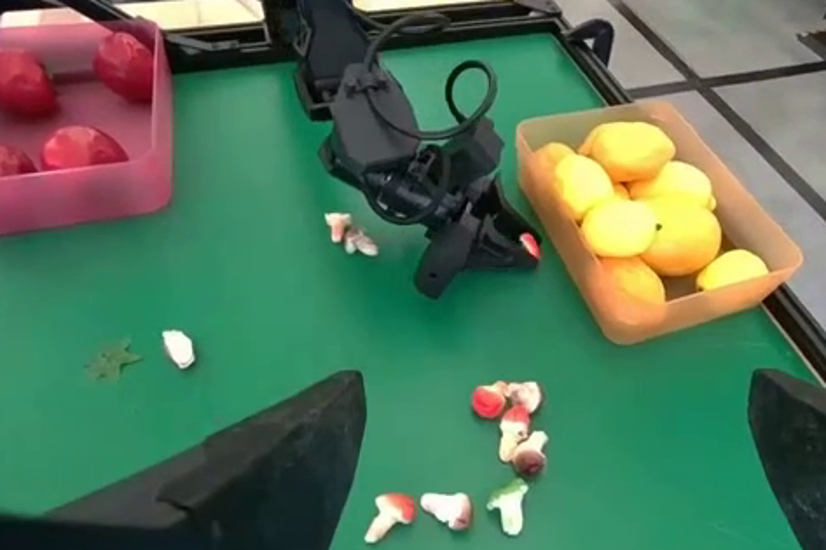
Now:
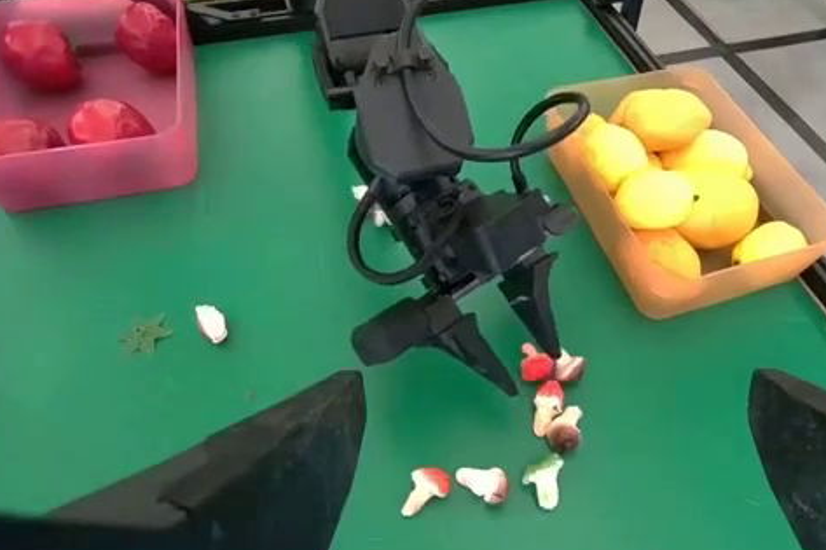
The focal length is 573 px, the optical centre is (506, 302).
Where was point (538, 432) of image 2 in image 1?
[504, 457]
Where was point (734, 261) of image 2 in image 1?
[698, 287]
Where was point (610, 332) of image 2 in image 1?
[577, 358]
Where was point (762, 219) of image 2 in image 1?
[725, 247]
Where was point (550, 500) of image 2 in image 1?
[515, 524]
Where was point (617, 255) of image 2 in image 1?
[584, 283]
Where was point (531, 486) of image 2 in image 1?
[496, 511]
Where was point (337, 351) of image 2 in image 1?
[305, 377]
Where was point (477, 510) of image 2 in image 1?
[441, 536]
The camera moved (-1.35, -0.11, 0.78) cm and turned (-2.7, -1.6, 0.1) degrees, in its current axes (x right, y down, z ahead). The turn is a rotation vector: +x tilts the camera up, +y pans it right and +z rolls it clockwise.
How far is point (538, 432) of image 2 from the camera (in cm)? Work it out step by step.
Match in image 1: (504, 457)
Lens distortion: small
Without the rotation = (504, 457) rotated by (2.7, 1.6, -0.1) degrees = (520, 428)
Disparity in x = 520 - 538 = -18 px
Pixels from centre = 520 - 506 = 14 px
Depth = (focal length * move right - pixels from centre * move ahead) / disparity = (573 * (-1.35) - 14 * 0.78) / (-18) = (-773.55 - 10.92) / (-18) = -784.47 / (-18) = 43.6 cm
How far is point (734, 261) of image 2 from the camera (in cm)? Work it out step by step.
Match in image 1: (698, 287)
Lens distortion: small
Without the rotation = (698, 287) rotated by (2.7, 1.6, -0.1) degrees = (716, 259)
Disparity in x = 716 - 734 = -18 px
Pixels from centre = 716 - 506 = 210 px
Depth = (focal length * move right - pixels from centre * move ahead) / disparity = (573 * (-1.35) - 210 * 0.78) / (-18) = (-773.55 - 163.8) / (-18) = -937.35 / (-18) = 52.1 cm
